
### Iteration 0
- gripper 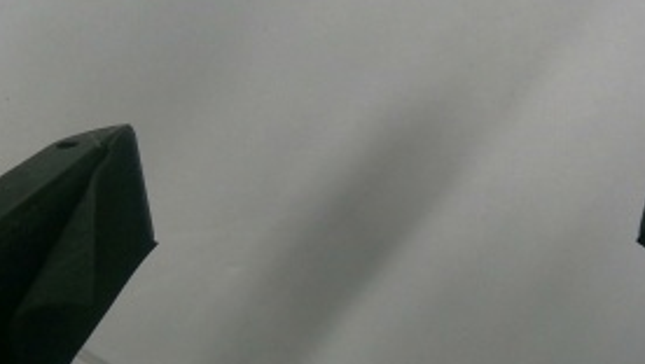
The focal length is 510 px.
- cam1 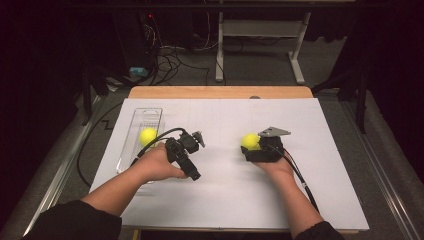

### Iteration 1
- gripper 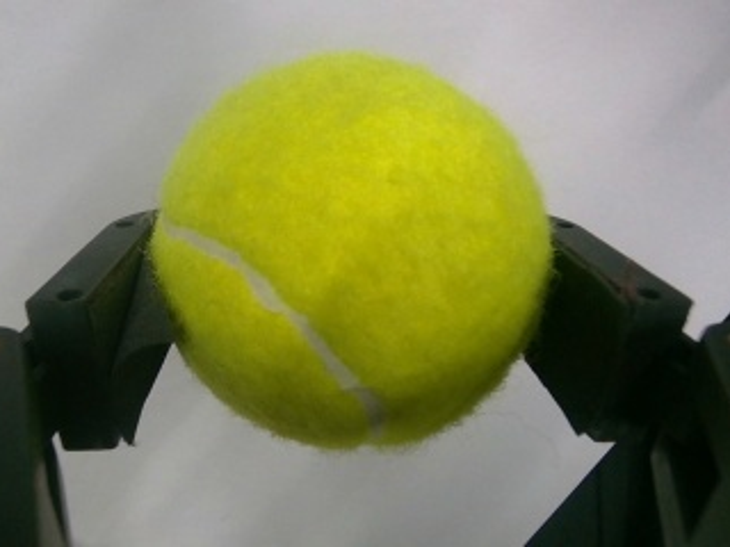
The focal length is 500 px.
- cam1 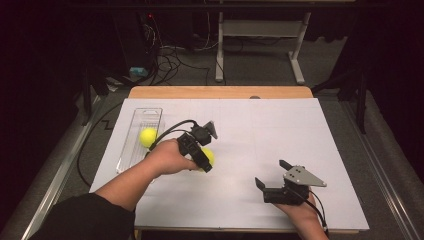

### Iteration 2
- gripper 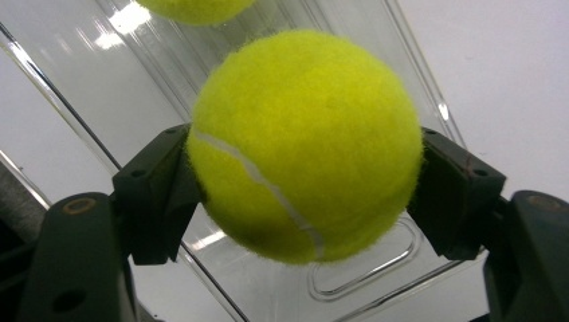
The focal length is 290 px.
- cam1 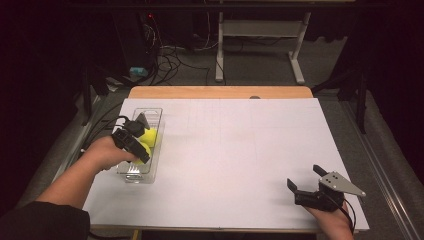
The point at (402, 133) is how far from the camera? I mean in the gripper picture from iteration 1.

3.0in

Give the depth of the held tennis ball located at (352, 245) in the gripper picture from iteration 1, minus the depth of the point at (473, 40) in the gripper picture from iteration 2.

-3.3in

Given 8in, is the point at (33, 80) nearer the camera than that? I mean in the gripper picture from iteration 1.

Yes

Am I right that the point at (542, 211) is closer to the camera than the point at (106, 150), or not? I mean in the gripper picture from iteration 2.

Yes

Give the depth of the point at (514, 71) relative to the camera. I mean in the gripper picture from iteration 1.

7.3in

